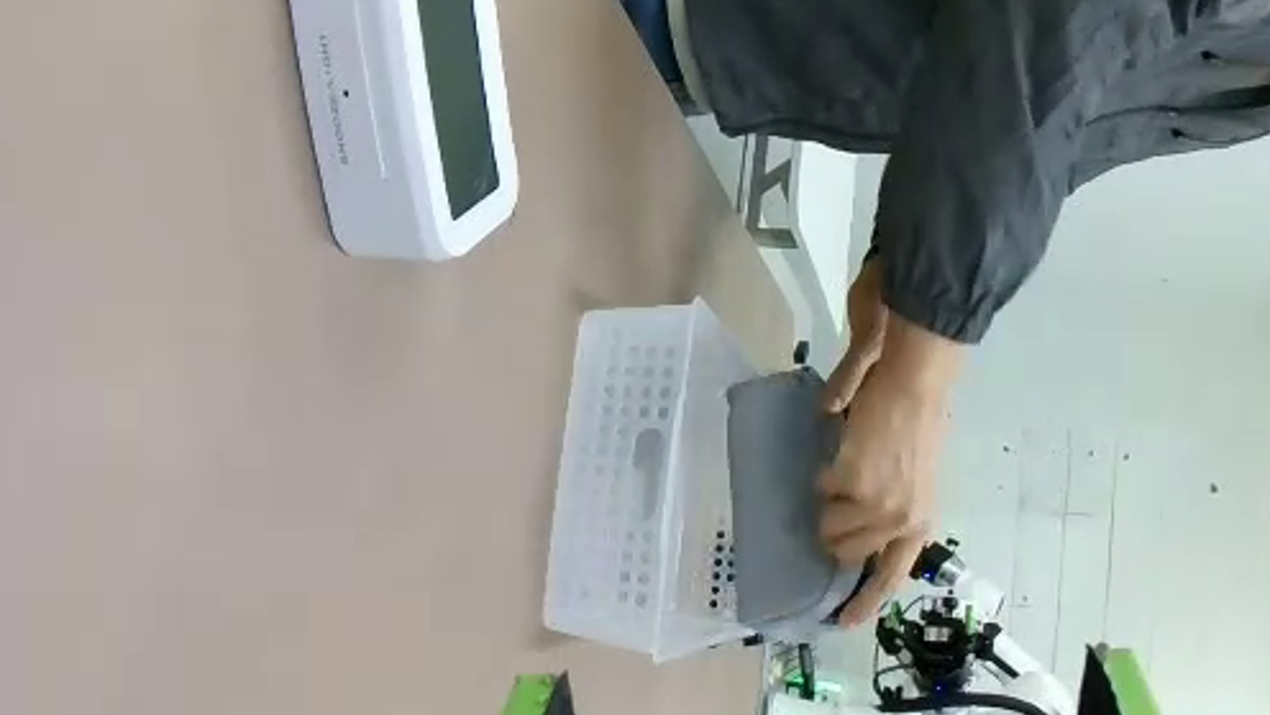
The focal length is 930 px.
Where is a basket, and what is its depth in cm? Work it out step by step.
Location: (641, 565)
Opposite edges: (644, 651), (654, 308)
Size in the image = √((654 - 644)² + (651 - 308)²) = 343 px
True size ≈ 19.7 cm
Distance = focal length · true size / size in the image = 930 · 19.7 / 343 = 53.4 cm
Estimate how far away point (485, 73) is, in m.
0.330
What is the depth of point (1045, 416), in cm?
329.9
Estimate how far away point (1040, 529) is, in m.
3.229
